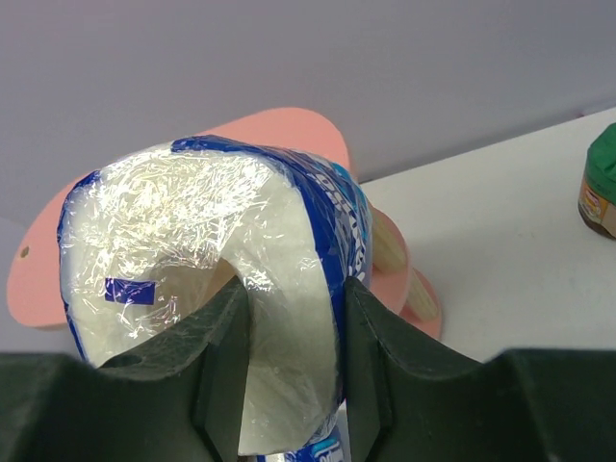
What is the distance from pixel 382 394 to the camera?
70 mm

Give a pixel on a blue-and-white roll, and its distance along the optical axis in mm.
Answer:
(206, 221), 126 mm

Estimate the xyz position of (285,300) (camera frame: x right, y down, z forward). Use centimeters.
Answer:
(-0.7, 2.1, 12.5)

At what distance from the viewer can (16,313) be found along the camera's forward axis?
406 millimetres

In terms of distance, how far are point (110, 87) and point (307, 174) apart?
0.526 metres

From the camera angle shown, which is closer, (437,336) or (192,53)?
(192,53)

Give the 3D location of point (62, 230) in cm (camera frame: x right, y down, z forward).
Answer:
(-8.4, 0.0, 14.1)

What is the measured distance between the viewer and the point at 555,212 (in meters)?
0.577

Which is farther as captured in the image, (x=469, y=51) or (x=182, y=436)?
(x=469, y=51)

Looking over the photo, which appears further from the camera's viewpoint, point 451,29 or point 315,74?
point 315,74

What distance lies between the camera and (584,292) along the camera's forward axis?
518 mm

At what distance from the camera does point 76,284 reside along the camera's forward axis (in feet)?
0.462

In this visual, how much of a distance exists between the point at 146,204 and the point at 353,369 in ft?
0.264

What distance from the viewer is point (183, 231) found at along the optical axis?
12.8 cm

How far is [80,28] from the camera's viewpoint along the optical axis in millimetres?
477

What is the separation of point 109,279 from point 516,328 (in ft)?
1.732

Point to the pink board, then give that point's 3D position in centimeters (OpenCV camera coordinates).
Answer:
(283, 135), at (-2.1, -8.1, 35.4)

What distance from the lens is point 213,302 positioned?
11.1cm

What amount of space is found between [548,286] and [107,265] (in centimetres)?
55.4
